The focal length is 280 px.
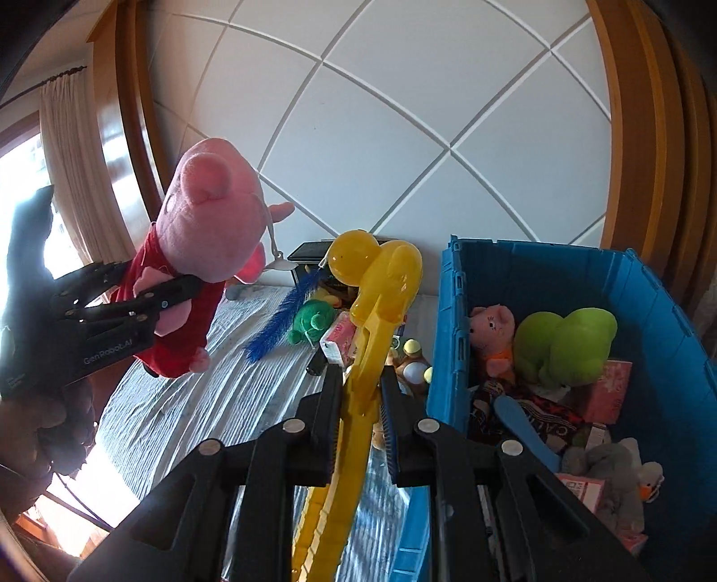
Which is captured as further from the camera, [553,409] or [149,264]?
[553,409]

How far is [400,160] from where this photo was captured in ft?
2.115

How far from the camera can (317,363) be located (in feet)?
2.162

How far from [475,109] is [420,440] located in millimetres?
710

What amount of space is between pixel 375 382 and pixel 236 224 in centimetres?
12.0

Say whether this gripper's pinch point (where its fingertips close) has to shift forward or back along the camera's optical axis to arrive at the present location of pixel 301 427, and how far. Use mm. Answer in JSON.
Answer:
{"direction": "back", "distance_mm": 54}

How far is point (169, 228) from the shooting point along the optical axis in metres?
0.145

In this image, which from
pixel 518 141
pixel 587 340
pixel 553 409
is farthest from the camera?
pixel 518 141

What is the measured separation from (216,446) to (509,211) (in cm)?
76.4

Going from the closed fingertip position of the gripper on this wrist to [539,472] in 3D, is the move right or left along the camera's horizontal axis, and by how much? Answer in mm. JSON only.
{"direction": "right", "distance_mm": 45}

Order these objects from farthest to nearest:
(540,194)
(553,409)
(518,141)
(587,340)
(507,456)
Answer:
(540,194) > (518,141) > (553,409) > (587,340) > (507,456)

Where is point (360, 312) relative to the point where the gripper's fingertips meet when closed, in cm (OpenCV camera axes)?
(0.0, -3.2, 1.1)

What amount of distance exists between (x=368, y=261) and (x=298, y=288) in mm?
614

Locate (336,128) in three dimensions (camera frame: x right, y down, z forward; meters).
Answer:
(-0.060, -0.476, 0.640)

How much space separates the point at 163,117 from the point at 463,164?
1158 millimetres

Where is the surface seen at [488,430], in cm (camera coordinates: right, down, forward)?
(19.4, 18.8, 34.7)

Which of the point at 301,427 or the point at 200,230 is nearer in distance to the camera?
the point at 301,427

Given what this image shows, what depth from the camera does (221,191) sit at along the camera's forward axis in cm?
13.7

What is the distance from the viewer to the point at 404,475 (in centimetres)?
6.2

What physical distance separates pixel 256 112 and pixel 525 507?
956 mm

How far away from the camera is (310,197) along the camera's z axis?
79.7cm

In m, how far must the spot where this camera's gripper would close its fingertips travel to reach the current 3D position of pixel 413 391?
0.396

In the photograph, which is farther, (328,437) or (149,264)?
(149,264)

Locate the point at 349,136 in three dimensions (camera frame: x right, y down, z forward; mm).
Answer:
(-24, -450, 645)

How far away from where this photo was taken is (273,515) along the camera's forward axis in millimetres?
43

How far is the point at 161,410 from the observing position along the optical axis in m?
0.596

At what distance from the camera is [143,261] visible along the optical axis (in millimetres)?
154
